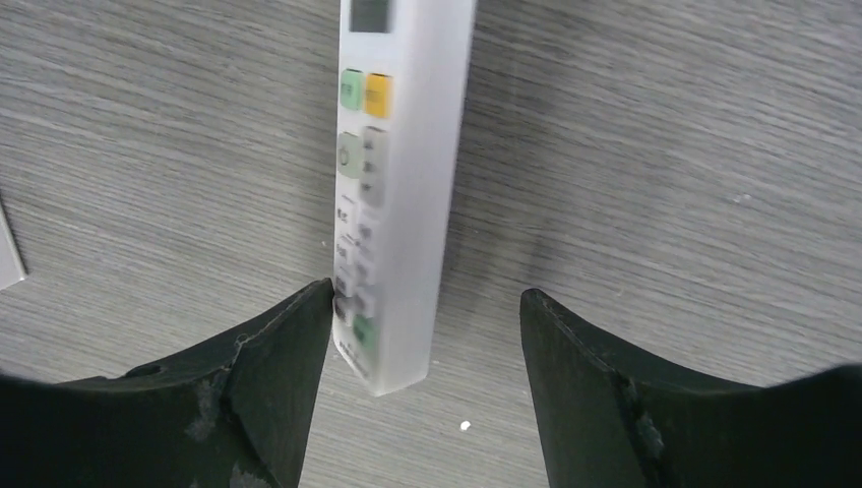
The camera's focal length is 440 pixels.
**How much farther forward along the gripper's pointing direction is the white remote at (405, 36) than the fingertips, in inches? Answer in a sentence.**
Counting only the direction the gripper points, the white remote is ahead of the jaw tips by 0.5 inches.

